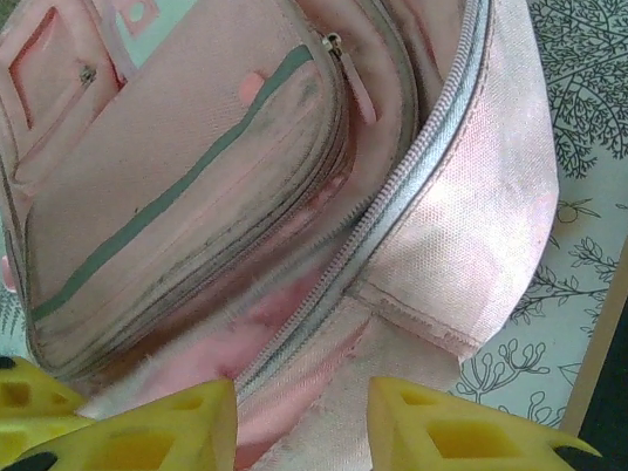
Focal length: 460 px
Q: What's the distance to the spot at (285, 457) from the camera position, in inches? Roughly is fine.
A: 6
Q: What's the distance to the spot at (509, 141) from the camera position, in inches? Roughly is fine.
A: 5
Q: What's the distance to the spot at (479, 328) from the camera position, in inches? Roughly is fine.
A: 6
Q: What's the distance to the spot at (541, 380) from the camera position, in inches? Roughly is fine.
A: 7
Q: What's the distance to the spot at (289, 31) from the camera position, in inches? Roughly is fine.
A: 8
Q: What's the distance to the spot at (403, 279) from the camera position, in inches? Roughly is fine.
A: 5
